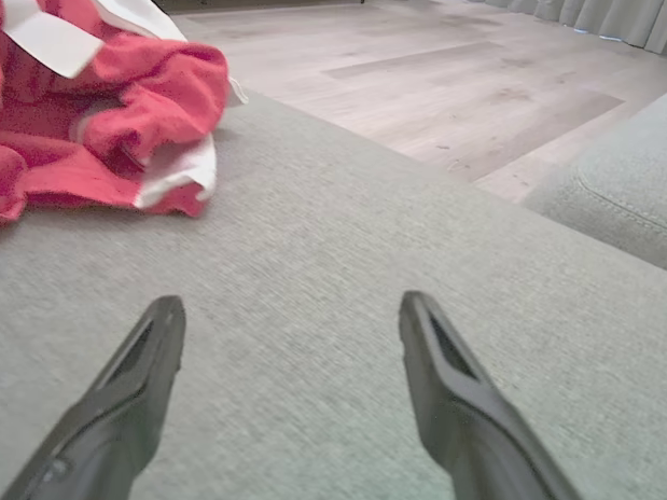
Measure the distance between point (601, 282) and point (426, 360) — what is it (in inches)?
7.46

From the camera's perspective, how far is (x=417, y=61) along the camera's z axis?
6.760 feet

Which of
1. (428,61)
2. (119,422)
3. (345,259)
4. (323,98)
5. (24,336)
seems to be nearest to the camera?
(119,422)

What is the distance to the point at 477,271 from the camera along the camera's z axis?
22.9 centimetres

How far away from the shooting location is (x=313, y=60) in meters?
1.89

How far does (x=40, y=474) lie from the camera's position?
0.06 m

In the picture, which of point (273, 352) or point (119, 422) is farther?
point (273, 352)

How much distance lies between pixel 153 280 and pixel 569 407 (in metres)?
0.14

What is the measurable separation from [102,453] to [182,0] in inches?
103.09

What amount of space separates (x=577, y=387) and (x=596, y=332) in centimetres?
3.9

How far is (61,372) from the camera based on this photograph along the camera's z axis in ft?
0.48

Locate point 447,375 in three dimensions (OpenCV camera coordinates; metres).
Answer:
(0.018, 0.020, 0.084)

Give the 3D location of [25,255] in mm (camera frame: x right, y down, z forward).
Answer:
(-114, 2, 187)

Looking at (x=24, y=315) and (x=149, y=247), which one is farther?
(x=149, y=247)

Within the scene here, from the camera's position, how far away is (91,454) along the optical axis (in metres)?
0.07

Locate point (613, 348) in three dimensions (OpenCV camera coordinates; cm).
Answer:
(10.2, 3.6, 20.1)

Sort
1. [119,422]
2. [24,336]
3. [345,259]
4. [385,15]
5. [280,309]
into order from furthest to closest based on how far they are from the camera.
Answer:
1. [385,15]
2. [345,259]
3. [280,309]
4. [24,336]
5. [119,422]

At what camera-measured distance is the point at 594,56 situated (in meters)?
2.66

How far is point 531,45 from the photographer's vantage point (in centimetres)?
262.2

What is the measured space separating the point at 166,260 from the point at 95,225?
38 mm

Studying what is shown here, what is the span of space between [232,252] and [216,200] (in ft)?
0.14

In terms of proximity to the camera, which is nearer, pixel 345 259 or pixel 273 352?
pixel 273 352

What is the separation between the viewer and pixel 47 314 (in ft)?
0.54
